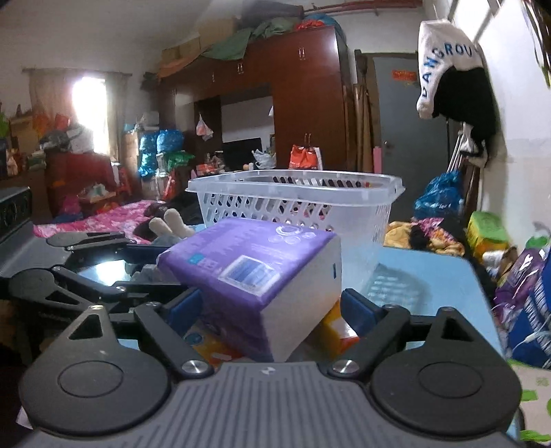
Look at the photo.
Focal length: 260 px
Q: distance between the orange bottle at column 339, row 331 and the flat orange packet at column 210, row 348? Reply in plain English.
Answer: I'd say 0.09 m.
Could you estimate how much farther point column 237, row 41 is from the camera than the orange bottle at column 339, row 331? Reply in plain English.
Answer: 2.24 m more distance.
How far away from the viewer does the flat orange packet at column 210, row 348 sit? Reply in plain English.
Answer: 0.15 m or so.
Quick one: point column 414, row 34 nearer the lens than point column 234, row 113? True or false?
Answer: True.
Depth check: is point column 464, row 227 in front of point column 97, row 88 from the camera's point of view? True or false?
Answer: True.
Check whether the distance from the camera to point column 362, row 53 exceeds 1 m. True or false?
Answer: True.
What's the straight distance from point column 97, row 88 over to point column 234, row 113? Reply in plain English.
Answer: I'd say 2.09 m.
